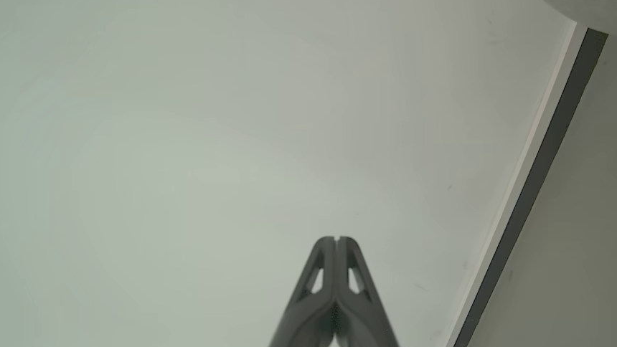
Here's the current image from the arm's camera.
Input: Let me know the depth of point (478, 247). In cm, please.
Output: 75.8 centimetres.
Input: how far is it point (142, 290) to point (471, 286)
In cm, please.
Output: 78.5 centimetres.
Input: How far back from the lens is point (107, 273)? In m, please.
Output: 0.791 metres.
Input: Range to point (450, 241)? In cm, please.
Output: 75.2 centimetres.
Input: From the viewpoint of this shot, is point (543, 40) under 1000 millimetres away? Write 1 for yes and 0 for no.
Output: 1
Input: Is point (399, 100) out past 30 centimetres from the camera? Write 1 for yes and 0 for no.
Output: 1
